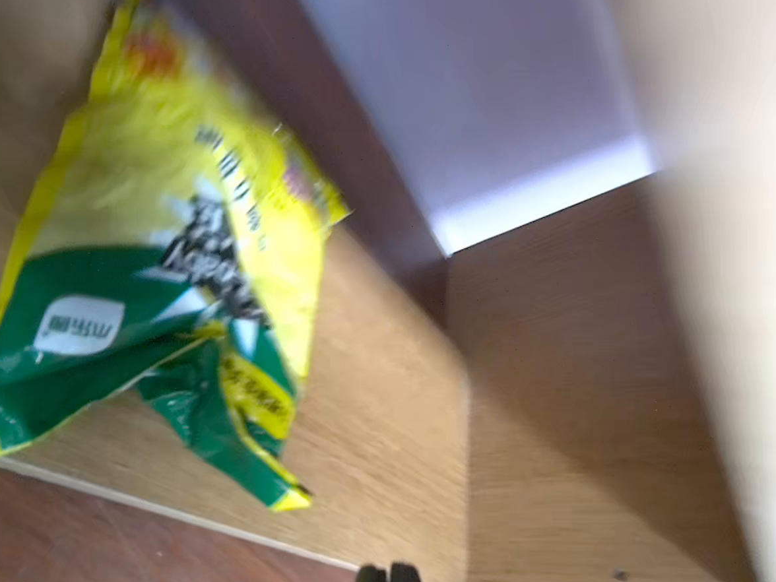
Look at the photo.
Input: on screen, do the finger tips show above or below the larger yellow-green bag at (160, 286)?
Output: Below.
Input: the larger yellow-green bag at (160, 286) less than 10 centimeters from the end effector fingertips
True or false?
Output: True.
